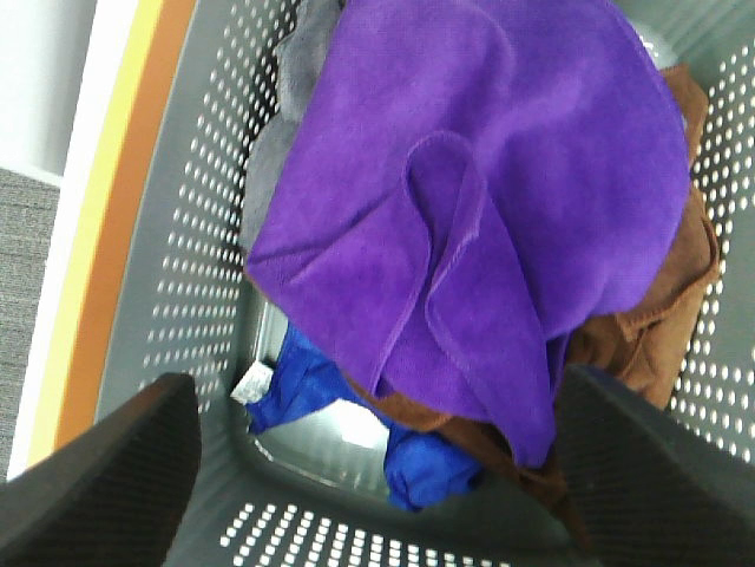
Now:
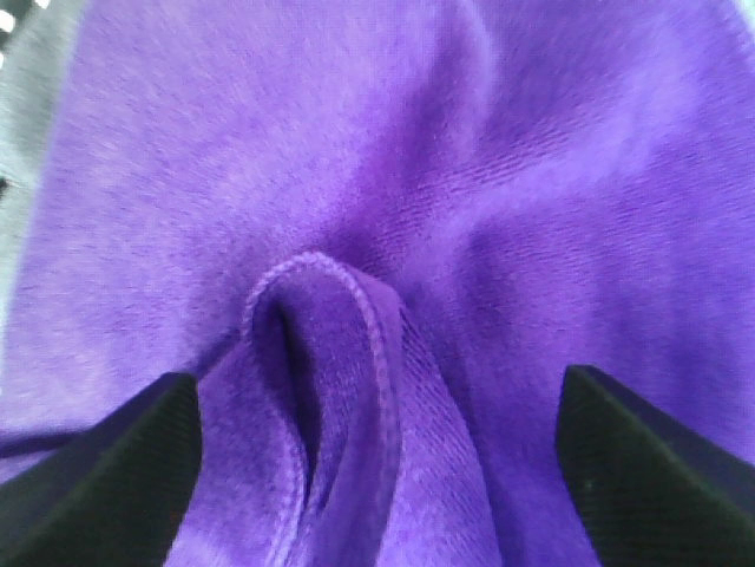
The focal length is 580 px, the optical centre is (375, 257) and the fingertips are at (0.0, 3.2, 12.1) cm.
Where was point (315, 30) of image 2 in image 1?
[432, 37]
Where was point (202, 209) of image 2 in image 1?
[379, 121]
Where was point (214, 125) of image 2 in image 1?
[387, 80]
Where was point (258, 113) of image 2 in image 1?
[406, 75]
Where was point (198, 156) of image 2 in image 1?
[379, 95]
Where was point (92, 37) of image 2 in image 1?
[339, 38]
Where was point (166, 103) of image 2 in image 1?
[367, 68]
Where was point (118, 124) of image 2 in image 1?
[347, 77]
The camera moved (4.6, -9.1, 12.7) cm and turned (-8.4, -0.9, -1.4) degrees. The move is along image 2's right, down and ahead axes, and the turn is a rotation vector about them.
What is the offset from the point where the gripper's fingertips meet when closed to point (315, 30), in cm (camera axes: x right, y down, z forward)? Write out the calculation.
Match in image 1: (432, 37)
Lens distortion: small
Corrected for the turn = (432, 37) rotated by (8.4, 0.9, 1.4) degrees = (452, -66)
Disparity in x = 452 - 315 = 137 px
Pixels from centre = 452 - 375 = 77 px
Depth = (focal length × move right - pixels from centre × move ahead) / disparity = (580 × 4.6 - 77 × 12.7) / 137 = (2668 - 977.9) / 137 = 1690.1 / 137 = 12.3 cm
Right of the camera = (x - centre x) × depth / focal length = (315 - 375) × 12.3 / 580 = -1.3 cm
Down from the camera = (y - centre y) × depth / focal length = (30 - 257) × 12.3 / 580 = -4.8 cm
Offset = (right, down, depth) - fingertips = (-1.3, -4.8, 12.3) - (0.0, 3.2, 12.1) = (-1.3, -8.0, 0.2) cm
Between the fingers? no
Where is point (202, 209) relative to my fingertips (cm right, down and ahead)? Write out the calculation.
Match in image 1: (379, 121)
Lens distortion: small
Corrected for the turn = (379, 121) rotated by (8.4, 0.9, 1.4) degrees = (393, 28)
Disparity in x = 393 - 202 = 191 px
Pixels from centre = 393 - 375 = 18 px
Depth = (focal length × move right - pixels from centre × move ahead) / disparity = (580 × 4.6 - 18 × 12.7) / 191 = (2668 - 228.6) / 191 = 2439.4 / 191 = 12.8 cm
Right of the camera = (x - centre x) × depth / focal length = (202 - 375) × 12.8 / 580 = -3.8 cm
Down from the camera = (y - centre y) × depth / focal length = (209 - 257) × 12.8 / 580 = -1.1 cm
Offset = (right, down, depth) - fingertips = (-3.8, -1.1, 12.8) - (0.0, 3.2, 12.1) = (-3.8, -4.3, 0.7) cm
Between the fingers? no
